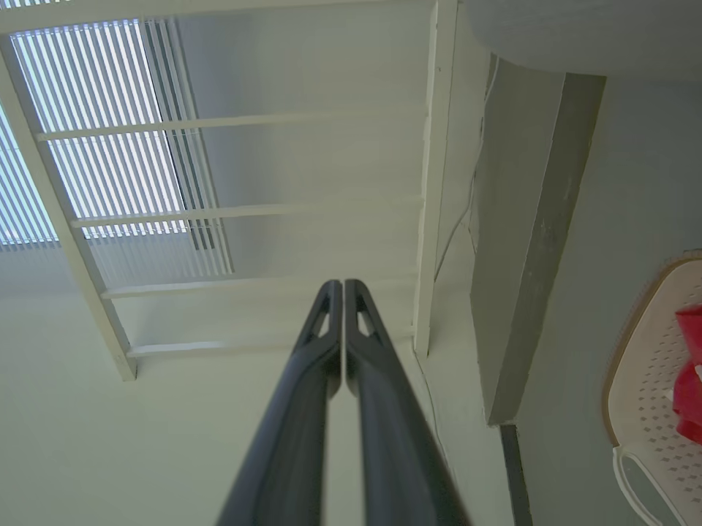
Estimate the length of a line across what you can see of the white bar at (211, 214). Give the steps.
Real size ~ 84.0 cm
Edge pixels: (70, 223), (423, 201)
Size in pixels = sqrt((423 - 70)**2 + (223 - 201)**2) = 354 px
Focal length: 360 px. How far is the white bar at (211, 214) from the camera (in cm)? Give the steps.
Distance = focal length * real size / size in pixels = 360 * 84.0 / 354 = 85.4 cm
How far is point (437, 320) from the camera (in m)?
1.067
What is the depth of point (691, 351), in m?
0.381
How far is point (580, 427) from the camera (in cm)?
70.4
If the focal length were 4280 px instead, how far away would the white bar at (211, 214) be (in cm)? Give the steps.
Distance = focal length * real size / size in pixels = 4280 * 84.0 / 354 = 1015.6 cm
